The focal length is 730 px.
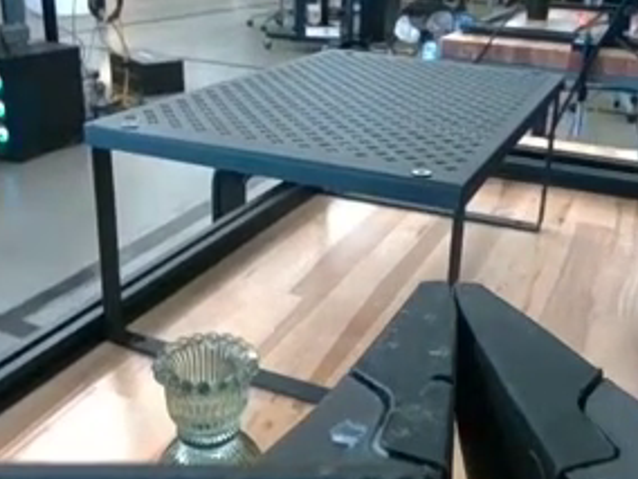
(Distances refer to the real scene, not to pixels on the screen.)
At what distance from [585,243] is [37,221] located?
8.377ft

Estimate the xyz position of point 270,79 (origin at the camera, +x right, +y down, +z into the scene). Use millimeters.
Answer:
(-34, -116, 530)

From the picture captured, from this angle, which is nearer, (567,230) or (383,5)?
(567,230)

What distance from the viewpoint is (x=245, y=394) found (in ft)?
0.943

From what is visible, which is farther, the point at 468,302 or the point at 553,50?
the point at 553,50

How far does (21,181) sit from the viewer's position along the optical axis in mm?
3219

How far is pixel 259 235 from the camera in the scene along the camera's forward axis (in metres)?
0.614

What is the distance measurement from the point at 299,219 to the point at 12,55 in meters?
3.038

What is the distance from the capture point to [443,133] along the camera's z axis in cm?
41.2

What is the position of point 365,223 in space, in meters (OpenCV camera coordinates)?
(0.042, -0.014, 0.638)

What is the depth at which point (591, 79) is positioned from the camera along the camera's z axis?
5.211 ft

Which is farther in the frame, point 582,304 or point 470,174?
point 582,304

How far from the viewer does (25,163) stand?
343.9cm

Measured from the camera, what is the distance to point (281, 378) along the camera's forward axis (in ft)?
1.389

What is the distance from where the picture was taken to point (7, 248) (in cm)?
261.3

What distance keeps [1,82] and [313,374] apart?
3236mm

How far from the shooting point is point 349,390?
0.073 meters

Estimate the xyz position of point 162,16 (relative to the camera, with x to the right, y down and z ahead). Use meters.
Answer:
(-0.863, -1.248, 4.117)

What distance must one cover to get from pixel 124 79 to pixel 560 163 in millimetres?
3235

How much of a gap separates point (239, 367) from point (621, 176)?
0.563 meters

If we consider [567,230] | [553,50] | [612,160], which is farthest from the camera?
[553,50]

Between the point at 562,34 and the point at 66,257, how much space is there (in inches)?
68.82

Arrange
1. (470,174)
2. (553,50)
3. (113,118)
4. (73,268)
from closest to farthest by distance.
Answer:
(470,174), (113,118), (553,50), (73,268)
